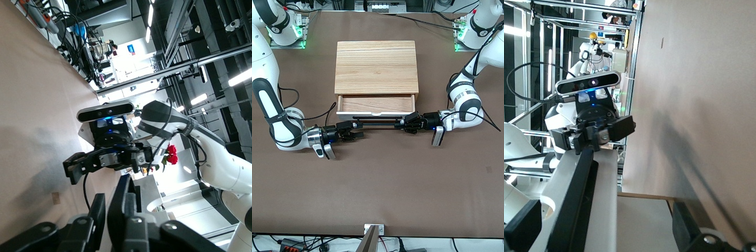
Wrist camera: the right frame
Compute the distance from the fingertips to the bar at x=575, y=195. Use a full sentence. From the fingertips, the distance to the bar at x=575, y=195 comes to 52 millimetres.
